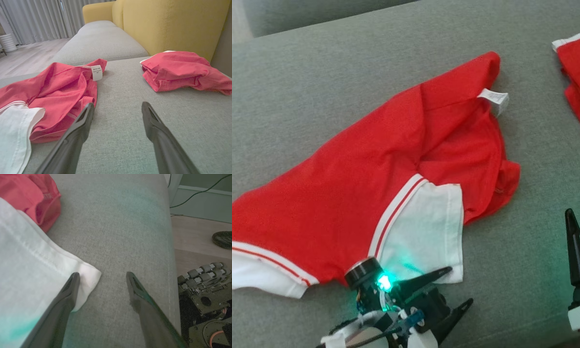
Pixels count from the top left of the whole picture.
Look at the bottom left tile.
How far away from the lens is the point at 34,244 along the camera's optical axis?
10.1 cm

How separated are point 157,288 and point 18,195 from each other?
0.583 ft

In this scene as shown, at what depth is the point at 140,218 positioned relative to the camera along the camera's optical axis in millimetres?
172

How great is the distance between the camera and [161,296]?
0.111 metres

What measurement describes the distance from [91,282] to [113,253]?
0.135 ft

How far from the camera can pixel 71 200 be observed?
16.7 cm

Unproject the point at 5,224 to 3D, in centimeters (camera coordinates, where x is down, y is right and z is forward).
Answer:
(-3.1, -9.3, 8.7)

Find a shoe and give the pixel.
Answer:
(228, 239)

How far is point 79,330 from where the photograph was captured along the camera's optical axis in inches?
3.10

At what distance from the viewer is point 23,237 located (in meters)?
0.096

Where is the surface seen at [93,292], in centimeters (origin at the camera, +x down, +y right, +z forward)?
(2.7, -1.9, 9.7)

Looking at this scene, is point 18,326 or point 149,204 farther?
point 149,204

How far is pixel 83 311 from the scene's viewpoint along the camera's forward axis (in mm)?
87

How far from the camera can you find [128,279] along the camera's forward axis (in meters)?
0.097

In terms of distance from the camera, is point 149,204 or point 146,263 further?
point 149,204

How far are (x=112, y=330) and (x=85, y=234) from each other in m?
0.100

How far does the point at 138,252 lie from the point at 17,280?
11.8 centimetres

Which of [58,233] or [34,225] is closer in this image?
[34,225]
